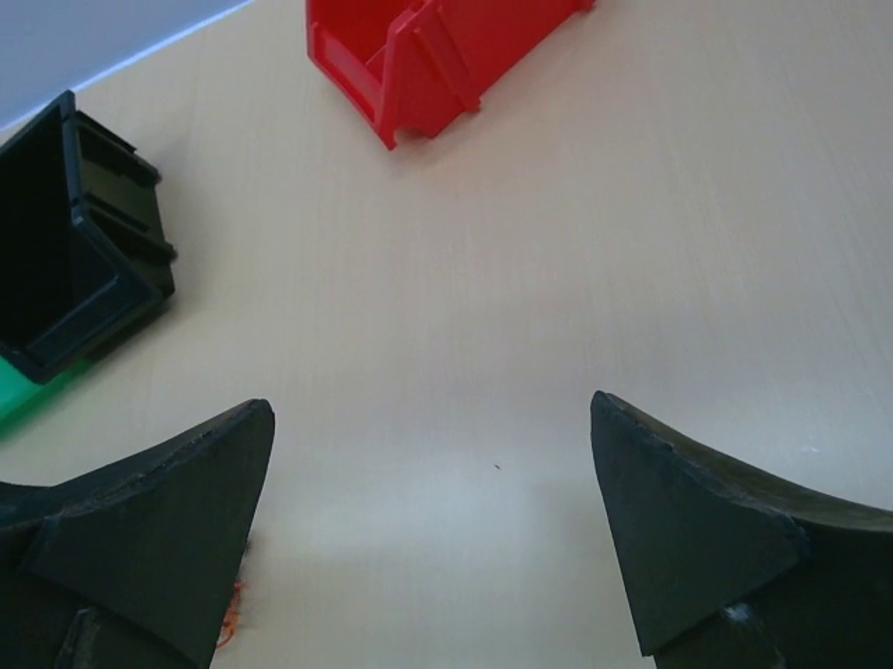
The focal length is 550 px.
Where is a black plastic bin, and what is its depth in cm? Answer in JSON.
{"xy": [76, 223], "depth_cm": 34.0}
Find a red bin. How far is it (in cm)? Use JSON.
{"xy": [413, 63], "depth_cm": 29.1}
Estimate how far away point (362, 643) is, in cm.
26.3
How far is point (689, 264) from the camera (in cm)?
25.7
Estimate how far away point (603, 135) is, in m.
0.30
